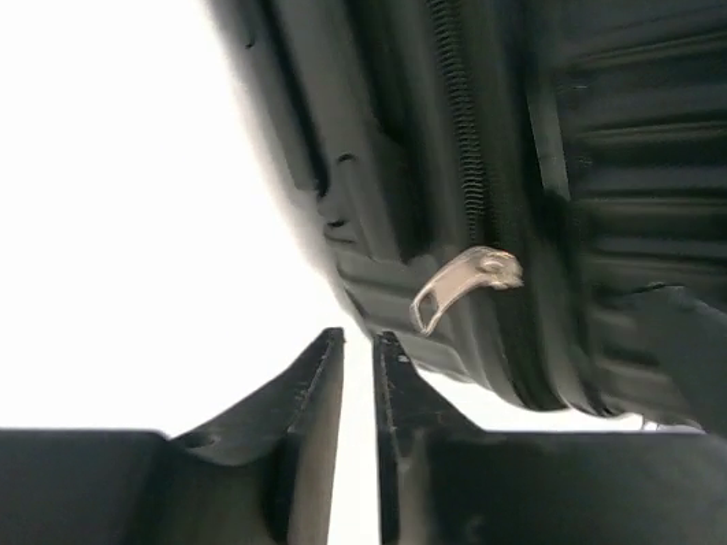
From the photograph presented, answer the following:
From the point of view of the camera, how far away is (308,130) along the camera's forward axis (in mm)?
208

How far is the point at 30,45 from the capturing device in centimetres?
17.5

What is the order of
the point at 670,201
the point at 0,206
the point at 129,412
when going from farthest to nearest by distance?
the point at 129,412
the point at 0,206
the point at 670,201

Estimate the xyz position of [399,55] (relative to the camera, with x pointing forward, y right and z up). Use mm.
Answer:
(171, 11, 69)

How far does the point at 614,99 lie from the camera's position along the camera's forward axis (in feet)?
0.469

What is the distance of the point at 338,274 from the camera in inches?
10.19

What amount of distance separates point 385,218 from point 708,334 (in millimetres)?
111

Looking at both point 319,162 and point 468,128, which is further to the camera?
point 319,162

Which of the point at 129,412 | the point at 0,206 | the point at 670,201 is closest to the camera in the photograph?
the point at 670,201

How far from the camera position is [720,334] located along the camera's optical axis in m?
0.113

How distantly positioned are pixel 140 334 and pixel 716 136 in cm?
20.1

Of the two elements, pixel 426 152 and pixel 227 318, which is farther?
pixel 227 318

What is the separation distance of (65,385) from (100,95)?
104 millimetres

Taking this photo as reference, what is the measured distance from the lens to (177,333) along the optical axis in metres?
0.219

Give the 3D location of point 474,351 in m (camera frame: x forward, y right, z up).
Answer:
(0.207, 0.043, -0.031)

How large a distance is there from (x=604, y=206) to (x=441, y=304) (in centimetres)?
6.8

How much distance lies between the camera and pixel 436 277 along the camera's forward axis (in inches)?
7.71

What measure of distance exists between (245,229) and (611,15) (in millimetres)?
161

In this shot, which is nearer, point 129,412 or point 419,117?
point 419,117

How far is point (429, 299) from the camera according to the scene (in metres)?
0.206

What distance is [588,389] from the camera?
0.619ft

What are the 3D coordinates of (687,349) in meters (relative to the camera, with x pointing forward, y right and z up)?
(0.121, 0.075, -0.018)

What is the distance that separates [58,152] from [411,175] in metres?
0.121
